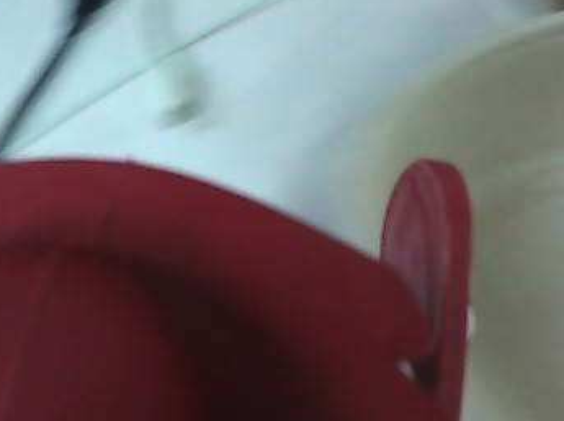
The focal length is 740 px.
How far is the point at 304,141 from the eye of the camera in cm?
26.7

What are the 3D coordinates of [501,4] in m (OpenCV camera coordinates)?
(0.082, -0.077, 0.282)

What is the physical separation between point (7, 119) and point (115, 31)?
0.189ft

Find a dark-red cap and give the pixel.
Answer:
(76, 379)

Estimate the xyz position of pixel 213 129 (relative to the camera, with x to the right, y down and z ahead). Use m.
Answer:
(-0.026, -0.030, 0.276)

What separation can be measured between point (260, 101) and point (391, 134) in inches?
2.99

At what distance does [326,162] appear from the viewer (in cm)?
26.1

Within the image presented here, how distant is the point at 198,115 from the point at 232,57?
2.9 centimetres

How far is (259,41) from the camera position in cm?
29.3

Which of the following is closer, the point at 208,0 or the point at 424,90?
the point at 424,90

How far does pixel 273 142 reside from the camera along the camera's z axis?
0.27 meters

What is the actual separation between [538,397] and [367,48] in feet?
0.46

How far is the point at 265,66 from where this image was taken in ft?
0.94

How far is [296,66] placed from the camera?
0.932 ft

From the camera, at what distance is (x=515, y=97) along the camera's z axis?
0.740ft

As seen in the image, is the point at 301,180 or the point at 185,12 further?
the point at 185,12

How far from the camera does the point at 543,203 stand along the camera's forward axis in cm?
23.8
